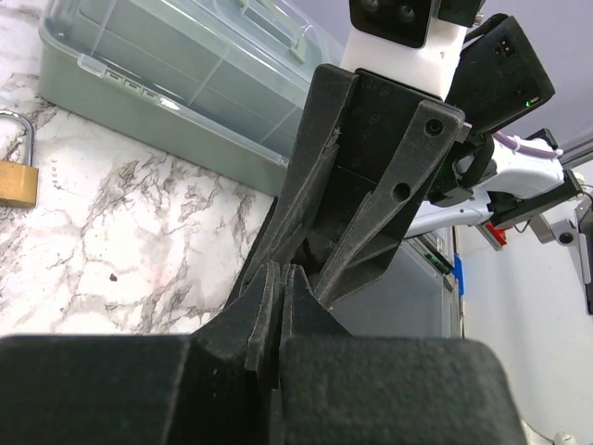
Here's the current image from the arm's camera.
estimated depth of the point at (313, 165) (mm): 181
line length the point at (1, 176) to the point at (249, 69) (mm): 282
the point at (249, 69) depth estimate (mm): 417
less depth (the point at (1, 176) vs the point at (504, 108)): point at (504, 108)
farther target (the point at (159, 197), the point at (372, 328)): point at (372, 328)
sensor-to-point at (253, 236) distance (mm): 588
